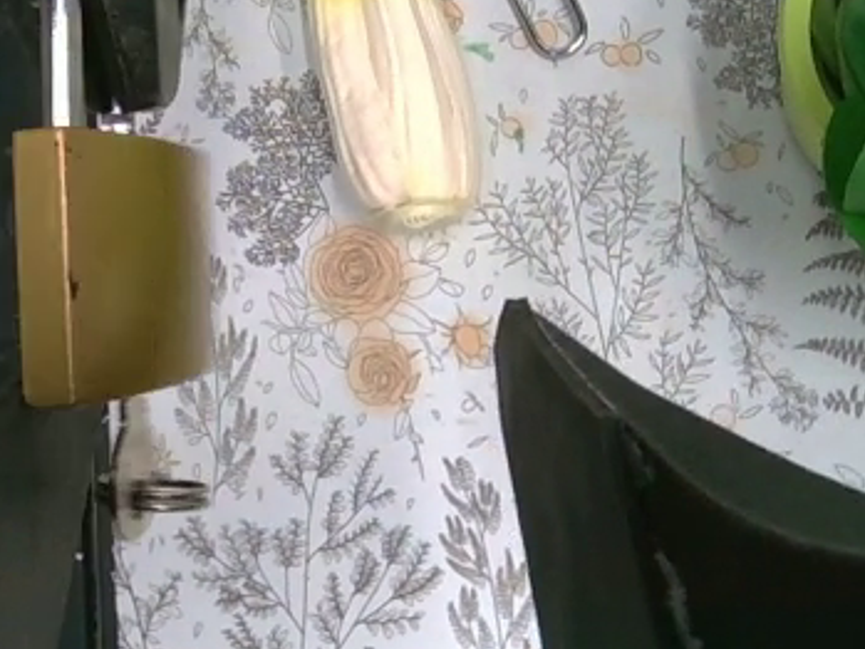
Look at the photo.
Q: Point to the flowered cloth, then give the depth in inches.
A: <645, 234>, 15.4 inches
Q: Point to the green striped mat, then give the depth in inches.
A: This photo doesn't show any green striped mat.
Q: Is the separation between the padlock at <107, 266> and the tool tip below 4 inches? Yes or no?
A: Yes
